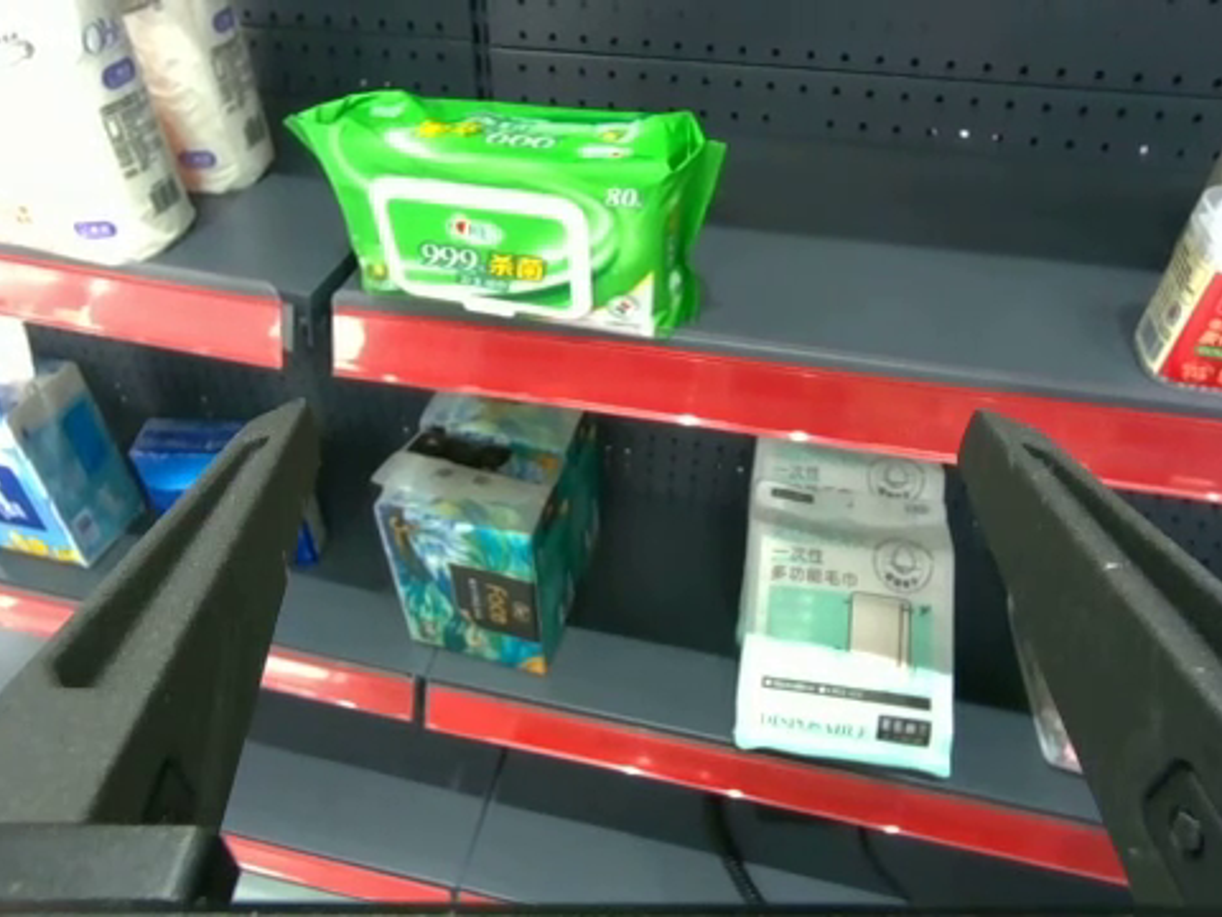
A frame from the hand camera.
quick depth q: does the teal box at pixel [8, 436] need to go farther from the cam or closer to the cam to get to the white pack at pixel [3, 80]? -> closer
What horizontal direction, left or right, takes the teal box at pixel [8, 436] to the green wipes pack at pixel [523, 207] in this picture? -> right
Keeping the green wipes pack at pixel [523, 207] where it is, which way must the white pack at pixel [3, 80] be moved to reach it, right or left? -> right
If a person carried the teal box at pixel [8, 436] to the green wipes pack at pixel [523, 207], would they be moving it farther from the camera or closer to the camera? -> closer
